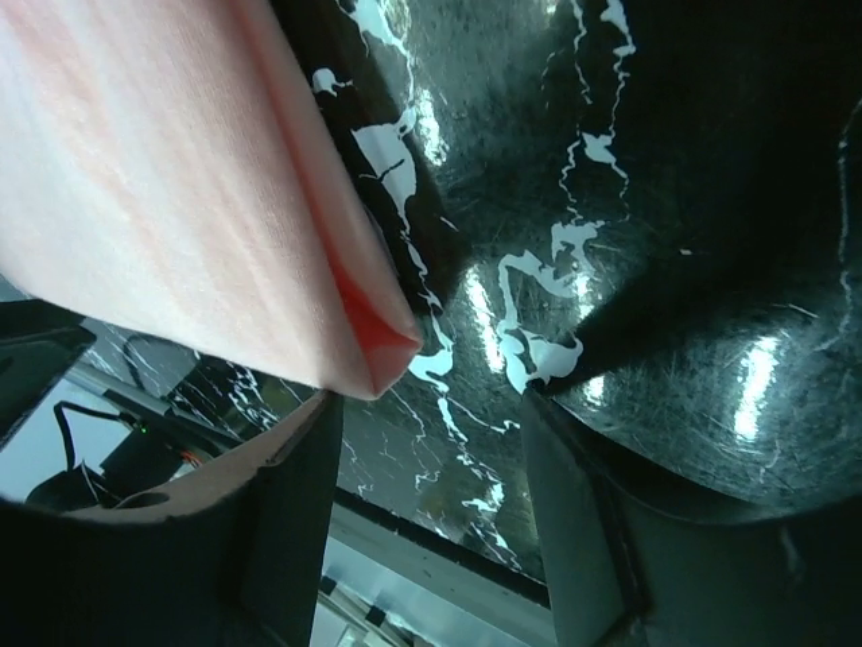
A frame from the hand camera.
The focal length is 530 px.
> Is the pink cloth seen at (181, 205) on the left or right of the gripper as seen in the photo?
Left
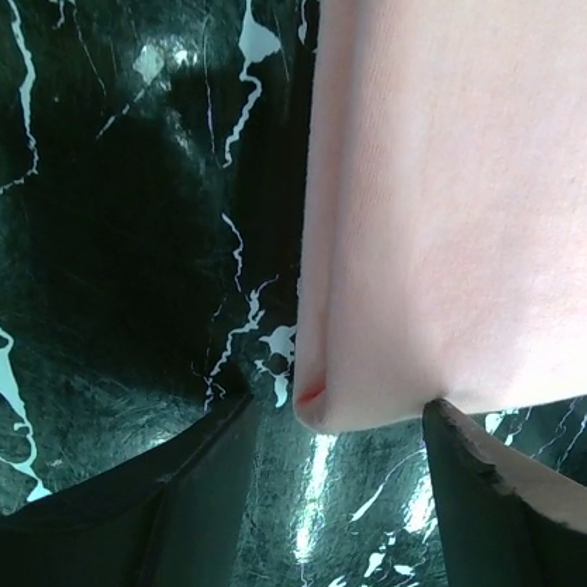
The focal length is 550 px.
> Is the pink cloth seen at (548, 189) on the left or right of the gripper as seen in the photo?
Right
